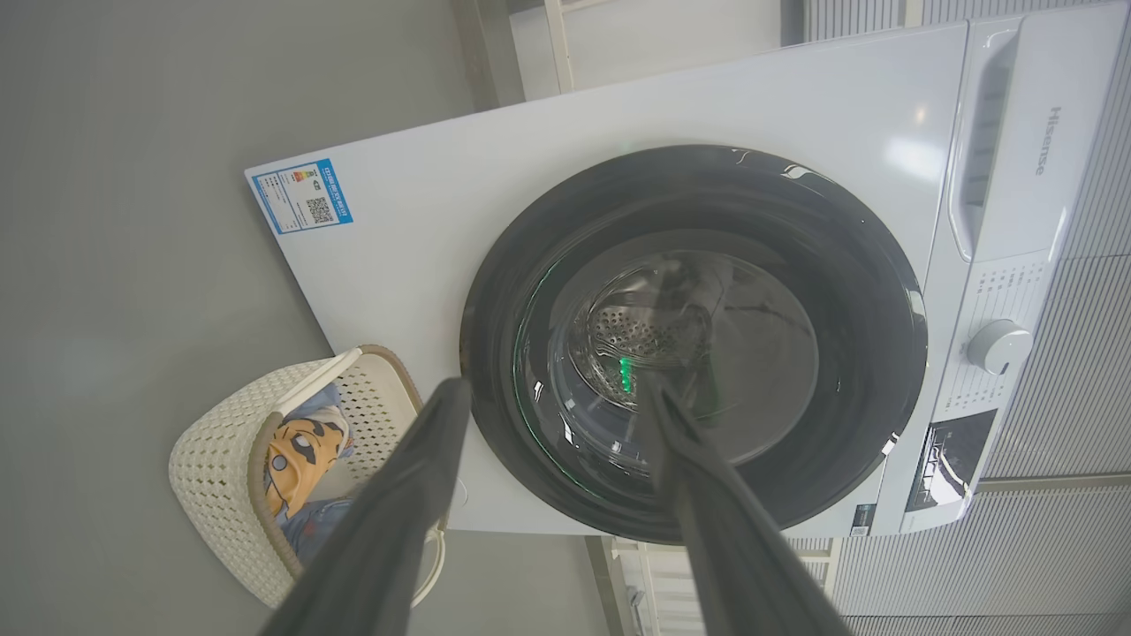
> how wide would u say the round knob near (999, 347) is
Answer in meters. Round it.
0.05
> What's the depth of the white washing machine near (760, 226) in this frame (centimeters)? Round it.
39
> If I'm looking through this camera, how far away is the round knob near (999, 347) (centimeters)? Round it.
42
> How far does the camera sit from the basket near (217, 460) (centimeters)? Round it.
36
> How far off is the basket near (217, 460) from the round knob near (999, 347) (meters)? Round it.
0.74
